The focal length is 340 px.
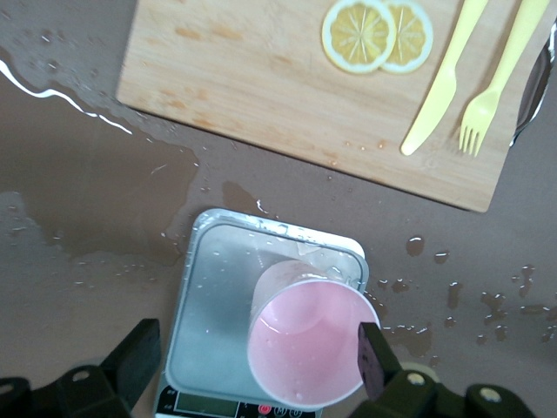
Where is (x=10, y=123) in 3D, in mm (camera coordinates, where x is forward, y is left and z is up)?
(264, 214, 71)

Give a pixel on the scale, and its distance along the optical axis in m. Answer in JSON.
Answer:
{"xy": [218, 295], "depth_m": 0.263}

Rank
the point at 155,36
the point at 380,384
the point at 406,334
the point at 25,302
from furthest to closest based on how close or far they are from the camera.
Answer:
1. the point at 406,334
2. the point at 25,302
3. the point at 155,36
4. the point at 380,384

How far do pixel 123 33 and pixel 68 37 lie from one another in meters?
0.041

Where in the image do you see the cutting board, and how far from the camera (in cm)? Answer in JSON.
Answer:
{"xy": [261, 96], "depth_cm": 26.9}

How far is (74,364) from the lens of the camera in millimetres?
295

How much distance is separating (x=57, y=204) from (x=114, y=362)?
8.34 inches

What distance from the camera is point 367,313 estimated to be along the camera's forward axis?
215 millimetres

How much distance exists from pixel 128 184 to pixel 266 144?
120mm

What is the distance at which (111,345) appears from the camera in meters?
0.297

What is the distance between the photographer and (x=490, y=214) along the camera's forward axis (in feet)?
1.059

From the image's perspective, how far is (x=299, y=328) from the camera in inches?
10.73

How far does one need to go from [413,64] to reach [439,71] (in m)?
0.023

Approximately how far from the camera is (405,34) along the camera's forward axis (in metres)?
0.272

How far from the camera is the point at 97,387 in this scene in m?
0.102

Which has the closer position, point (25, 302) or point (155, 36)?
point (155, 36)

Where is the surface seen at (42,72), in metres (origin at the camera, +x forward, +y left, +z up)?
(0.262, 0.187, 0.110)

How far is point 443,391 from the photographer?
0.346ft

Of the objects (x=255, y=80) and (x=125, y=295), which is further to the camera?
(x=125, y=295)
